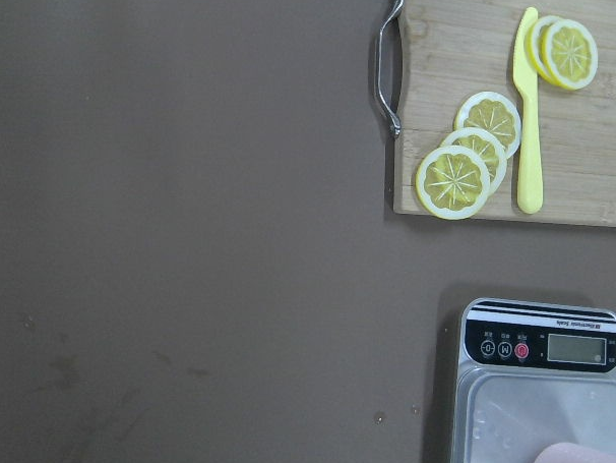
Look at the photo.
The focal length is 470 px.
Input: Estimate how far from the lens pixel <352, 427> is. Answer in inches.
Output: 14.3 inches
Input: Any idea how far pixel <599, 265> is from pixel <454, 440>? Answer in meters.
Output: 0.202 meters
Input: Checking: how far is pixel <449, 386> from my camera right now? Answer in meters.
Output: 0.375 meters
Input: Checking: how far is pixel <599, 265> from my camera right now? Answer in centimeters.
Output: 41.2 centimeters
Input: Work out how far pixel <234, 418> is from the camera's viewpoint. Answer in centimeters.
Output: 34.6 centimeters
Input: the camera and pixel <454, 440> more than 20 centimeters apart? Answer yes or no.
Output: yes
